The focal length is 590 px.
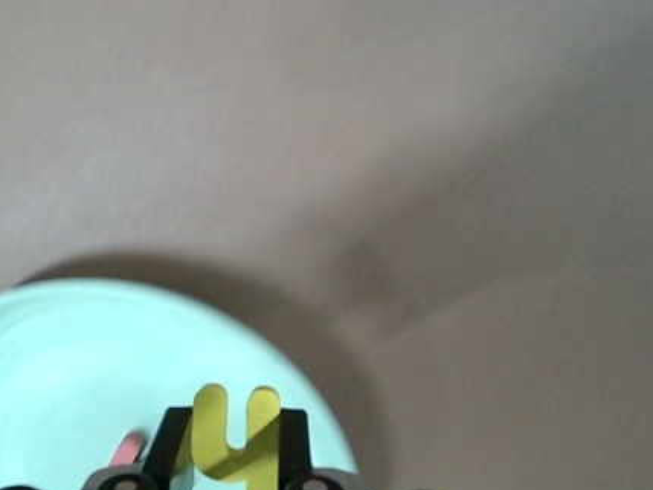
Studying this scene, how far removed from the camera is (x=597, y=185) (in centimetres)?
22.0

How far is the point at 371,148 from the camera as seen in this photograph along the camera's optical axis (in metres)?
0.218

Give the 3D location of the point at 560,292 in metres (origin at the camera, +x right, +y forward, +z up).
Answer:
(0.087, 0.231, -0.018)

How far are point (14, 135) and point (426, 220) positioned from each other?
0.161 meters

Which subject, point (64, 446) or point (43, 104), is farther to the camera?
point (64, 446)

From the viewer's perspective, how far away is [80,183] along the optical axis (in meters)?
0.222

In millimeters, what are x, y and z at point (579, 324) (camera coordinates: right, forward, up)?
(95, 234, -30)

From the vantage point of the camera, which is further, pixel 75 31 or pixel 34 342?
pixel 34 342

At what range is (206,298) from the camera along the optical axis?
0.233 metres

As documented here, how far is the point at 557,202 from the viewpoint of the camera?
222 mm

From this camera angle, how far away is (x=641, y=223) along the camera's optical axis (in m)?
0.224

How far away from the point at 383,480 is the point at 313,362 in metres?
0.061

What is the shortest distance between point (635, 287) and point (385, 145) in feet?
0.352

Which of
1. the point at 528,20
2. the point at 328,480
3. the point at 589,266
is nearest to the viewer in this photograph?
the point at 328,480

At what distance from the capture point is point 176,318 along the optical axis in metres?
0.221

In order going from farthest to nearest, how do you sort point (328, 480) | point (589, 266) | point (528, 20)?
point (589, 266) > point (528, 20) > point (328, 480)

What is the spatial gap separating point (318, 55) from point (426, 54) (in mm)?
38

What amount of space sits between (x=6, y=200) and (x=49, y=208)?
18 mm

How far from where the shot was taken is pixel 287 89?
0.213 metres

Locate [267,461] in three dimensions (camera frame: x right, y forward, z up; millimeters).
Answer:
(-15, 148, -54)

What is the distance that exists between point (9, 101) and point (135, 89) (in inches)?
1.97

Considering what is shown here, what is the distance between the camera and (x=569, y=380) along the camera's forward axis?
0.239 meters
